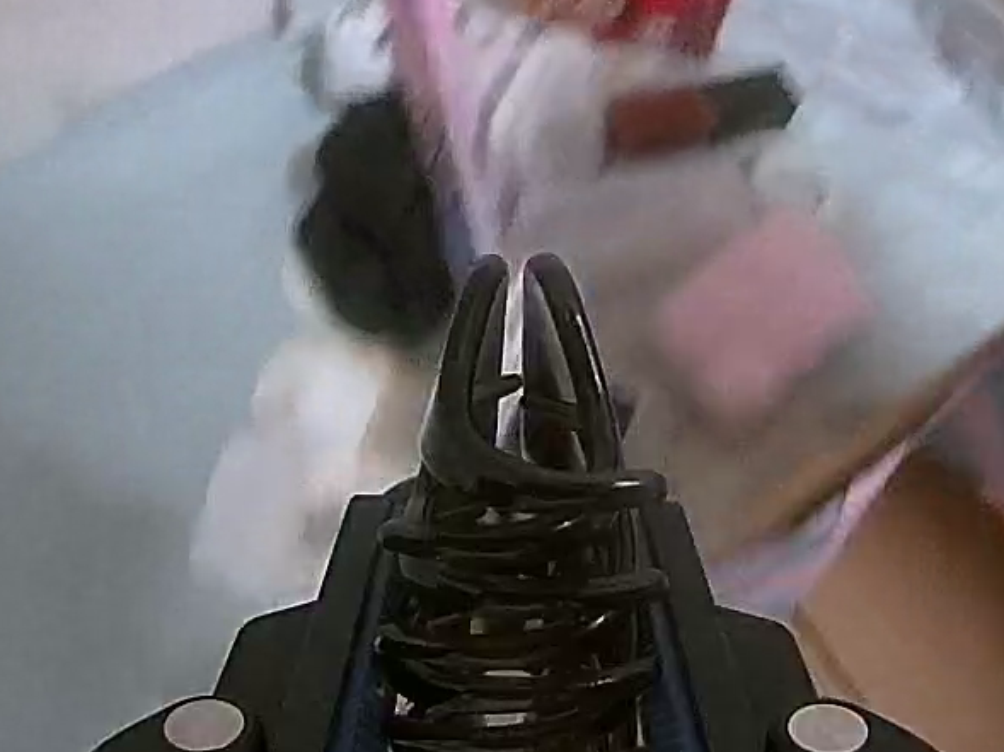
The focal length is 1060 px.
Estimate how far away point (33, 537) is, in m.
0.315
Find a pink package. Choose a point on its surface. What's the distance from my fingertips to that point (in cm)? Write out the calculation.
Where the fingertips would meet: at (515, 579), depth ≈ 13.1 cm
Pink package: at (776, 304), depth ≈ 38.7 cm
Forward = object depth - fingertip depth = 38.7 - 13.1 = 25.6 cm
Right of the fingertips ≈ 9.7 cm
Down from the fingertips ≈ -3.5 cm
Distance = sqrt(forward^2 + right^2 + down^2) = sqrt(25.6^2 + 9.7^2 + (-3.5)^2) = 27.6 cm
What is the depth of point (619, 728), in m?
0.098
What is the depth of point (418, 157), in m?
0.377
